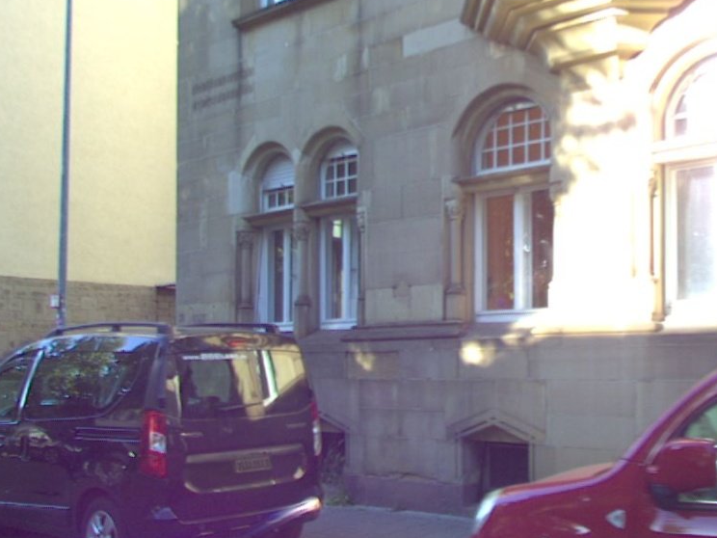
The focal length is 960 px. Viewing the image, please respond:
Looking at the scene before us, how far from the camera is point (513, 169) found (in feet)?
32.1

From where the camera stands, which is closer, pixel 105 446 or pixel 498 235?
pixel 105 446

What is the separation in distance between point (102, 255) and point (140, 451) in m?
13.0

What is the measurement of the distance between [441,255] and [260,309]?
301 cm

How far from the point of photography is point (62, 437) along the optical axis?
7177 mm

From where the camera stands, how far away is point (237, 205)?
1143 cm

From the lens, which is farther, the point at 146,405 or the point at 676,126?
the point at 676,126

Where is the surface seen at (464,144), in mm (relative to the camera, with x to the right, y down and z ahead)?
(1013, -1138, 9160)

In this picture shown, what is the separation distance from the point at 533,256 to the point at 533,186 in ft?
2.42

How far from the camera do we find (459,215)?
9.12 metres

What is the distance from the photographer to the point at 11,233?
17685 millimetres

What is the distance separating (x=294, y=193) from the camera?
422 inches

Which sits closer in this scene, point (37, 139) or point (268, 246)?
point (268, 246)

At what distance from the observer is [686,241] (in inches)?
314

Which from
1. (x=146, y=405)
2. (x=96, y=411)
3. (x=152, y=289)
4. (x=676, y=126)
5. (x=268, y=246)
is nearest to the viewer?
(x=146, y=405)

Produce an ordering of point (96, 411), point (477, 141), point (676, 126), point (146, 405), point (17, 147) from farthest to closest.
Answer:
point (17, 147) → point (477, 141) → point (676, 126) → point (96, 411) → point (146, 405)

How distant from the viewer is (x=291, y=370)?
23.8 ft

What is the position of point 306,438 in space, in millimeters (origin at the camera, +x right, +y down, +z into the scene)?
(-397, 1281, 7423)

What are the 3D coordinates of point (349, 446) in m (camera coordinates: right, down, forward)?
(-0.09, 1.75, 9.65)

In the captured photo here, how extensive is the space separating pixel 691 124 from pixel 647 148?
17.1 inches

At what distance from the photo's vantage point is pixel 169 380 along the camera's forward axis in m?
6.61

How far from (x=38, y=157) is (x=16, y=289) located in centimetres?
238

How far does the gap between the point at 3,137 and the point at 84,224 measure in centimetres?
206
